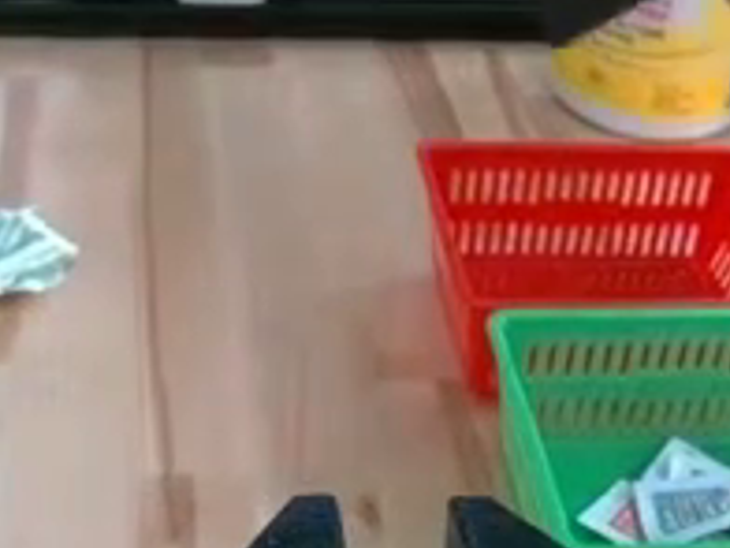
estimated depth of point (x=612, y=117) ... 65 centimeters
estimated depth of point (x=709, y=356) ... 45 centimeters
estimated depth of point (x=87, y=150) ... 60 centimeters
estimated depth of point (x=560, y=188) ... 54 centimeters
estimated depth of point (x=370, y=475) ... 44 centimeters
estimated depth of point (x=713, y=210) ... 55 centimeters
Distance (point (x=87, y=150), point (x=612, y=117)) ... 27 centimeters
